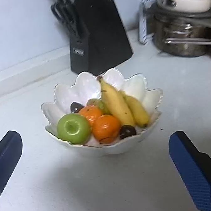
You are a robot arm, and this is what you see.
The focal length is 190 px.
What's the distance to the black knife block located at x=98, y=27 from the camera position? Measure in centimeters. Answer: Depth: 43.4 cm.
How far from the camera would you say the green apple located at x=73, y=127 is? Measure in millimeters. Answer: Close to 271 mm.
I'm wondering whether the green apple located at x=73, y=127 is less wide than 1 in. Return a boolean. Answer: False
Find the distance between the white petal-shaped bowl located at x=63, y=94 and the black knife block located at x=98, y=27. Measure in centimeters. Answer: It comes to 17.9 cm.
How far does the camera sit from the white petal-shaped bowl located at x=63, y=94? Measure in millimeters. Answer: Around 358 mm.
